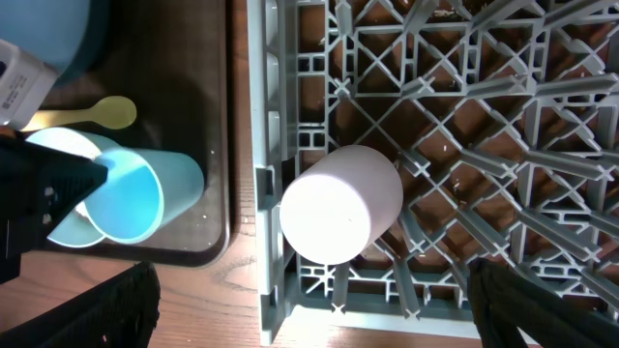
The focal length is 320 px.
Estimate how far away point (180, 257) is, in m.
0.346
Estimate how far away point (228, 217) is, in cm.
32.3
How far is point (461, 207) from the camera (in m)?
0.281
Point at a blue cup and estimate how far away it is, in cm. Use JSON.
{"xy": [147, 198], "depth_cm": 30.1}
